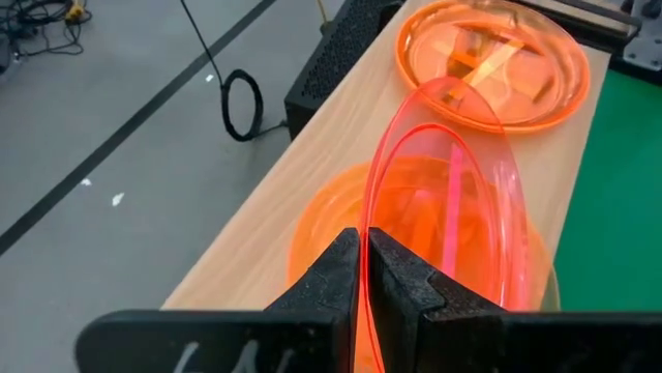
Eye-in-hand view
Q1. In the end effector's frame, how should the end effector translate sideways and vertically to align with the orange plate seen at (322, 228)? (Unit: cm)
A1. It's 1.8 centimetres left and 4.0 centimetres down in the gripper's frame.

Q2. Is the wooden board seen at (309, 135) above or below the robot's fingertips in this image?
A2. The wooden board seen at (309, 135) appears above the robot's fingertips in the image.

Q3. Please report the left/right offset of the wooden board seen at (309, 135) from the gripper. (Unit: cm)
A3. Roughly 2.9 centimetres left.

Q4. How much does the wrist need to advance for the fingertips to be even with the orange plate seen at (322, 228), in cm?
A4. About 9.5 centimetres along the axis.

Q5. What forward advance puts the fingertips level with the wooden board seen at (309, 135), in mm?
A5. 160 millimetres more.

